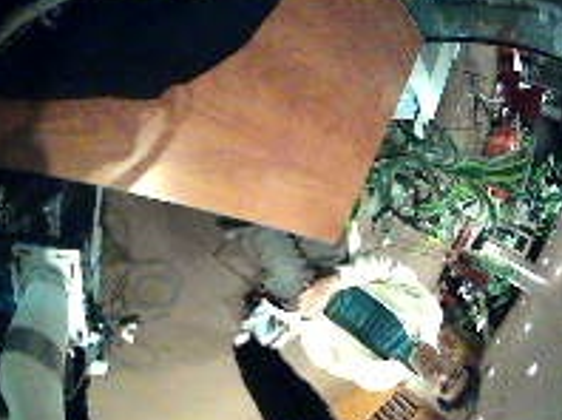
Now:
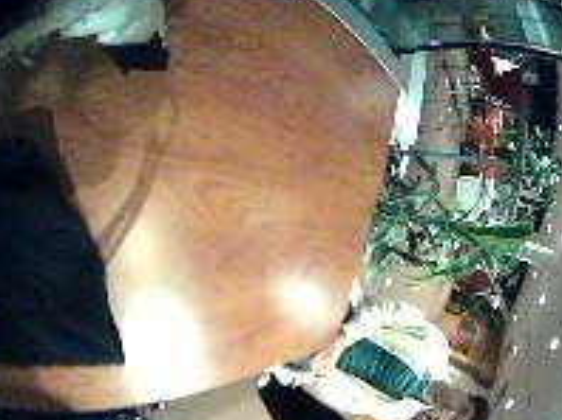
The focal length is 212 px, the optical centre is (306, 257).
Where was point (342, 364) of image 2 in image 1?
[330, 310]
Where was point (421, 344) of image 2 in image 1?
[415, 303]
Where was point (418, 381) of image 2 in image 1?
[408, 341]
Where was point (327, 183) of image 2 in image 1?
[357, 68]
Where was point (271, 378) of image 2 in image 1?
[249, 337]
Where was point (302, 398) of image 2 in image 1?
[278, 363]
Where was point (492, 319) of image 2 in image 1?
[473, 340]
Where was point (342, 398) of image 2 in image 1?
[323, 351]
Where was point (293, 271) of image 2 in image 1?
[317, 121]
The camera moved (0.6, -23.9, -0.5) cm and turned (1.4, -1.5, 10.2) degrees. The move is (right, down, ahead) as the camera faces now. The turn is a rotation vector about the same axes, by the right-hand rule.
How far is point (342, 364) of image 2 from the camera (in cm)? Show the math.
Same point in image 1: (330, 310)
Lens distortion: too large to triangulate
Depth ≈ 84.8 cm
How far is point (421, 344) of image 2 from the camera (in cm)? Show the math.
Same point in image 1: (415, 303)
Lens distortion: too large to triangulate
Depth ≈ 77.2 cm
